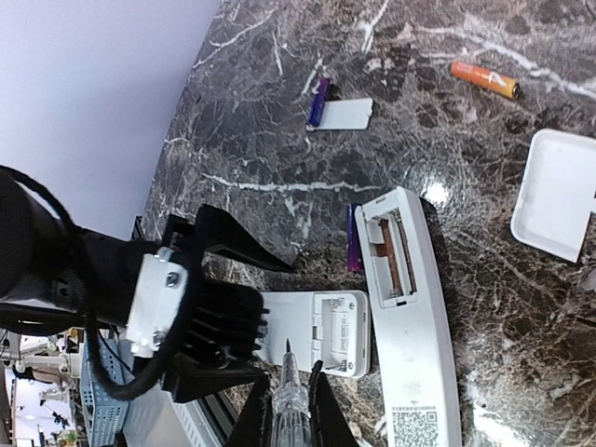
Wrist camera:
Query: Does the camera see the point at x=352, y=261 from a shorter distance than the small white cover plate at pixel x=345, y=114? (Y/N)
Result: Y
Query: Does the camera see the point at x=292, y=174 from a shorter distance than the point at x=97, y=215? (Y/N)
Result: Y
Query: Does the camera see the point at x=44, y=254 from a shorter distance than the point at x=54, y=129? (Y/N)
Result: Y
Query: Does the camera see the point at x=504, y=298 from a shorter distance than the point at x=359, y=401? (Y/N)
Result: Y
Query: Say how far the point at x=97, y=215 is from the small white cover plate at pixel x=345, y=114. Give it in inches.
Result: 24.3
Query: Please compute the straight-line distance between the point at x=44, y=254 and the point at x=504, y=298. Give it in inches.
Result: 8.4
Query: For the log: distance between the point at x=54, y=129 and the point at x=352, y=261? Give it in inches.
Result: 25.1
